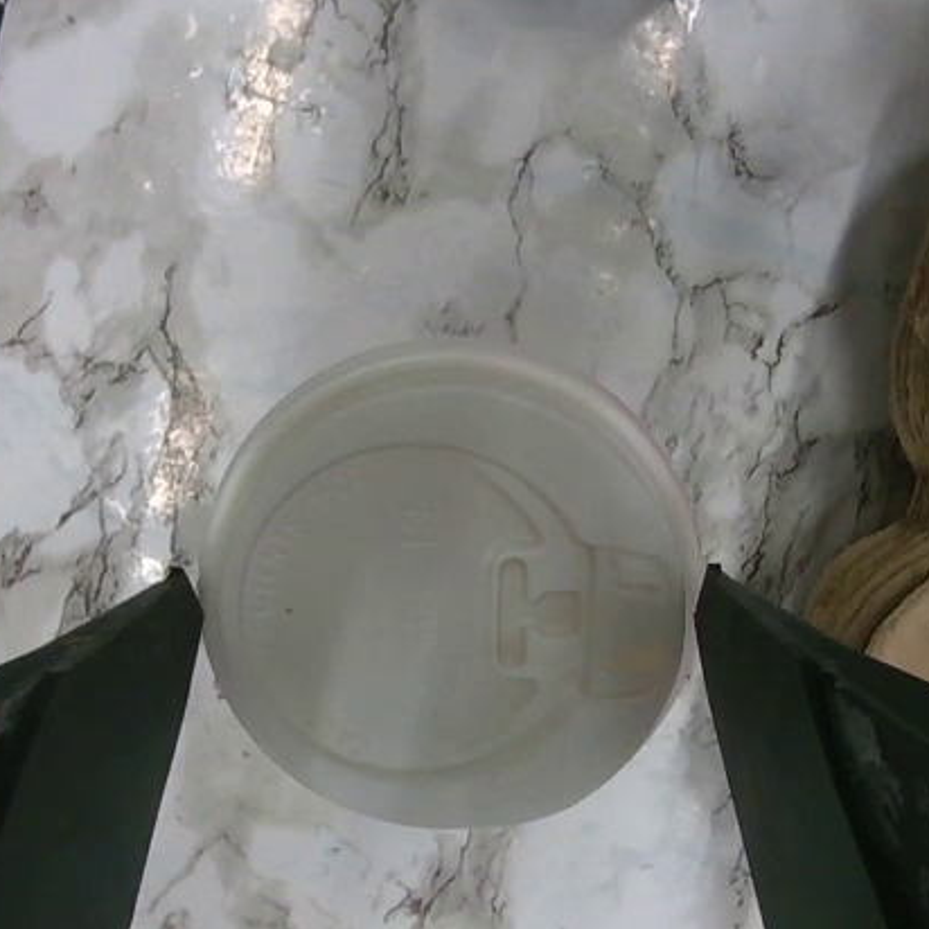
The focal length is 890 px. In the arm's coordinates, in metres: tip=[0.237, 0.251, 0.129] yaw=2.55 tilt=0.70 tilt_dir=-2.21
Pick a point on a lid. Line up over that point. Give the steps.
Lid: pixel (456, 567)
Where the gripper would land: (443, 604)
Error right in the image ≈ 0.003 m
Error up in the image ≈ 0.007 m
Image right, in the arm's axes = (cos(yaw), sin(yaw)) = (cos(2.55), sin(2.55)) = (-0.830, 0.558)
Image up, in the arm's axes = (-sin(yaw), cos(yaw)) = (-0.558, -0.830)
Move = error right × image right + error up × image up = 0.003 × (-0.830, 0.558) + 0.007 × (-0.558, -0.830) = (-0.006, -0.004) m
Goal = tip + move = (0.237, 0.251) + (-0.006, -0.004) = (0.231, 0.247) m
Distance to move = √((-0.006)² + (-0.004)²) = 0.007 m
Already lined up (within 0.02 m)? 0.007 < 0.02, so yes
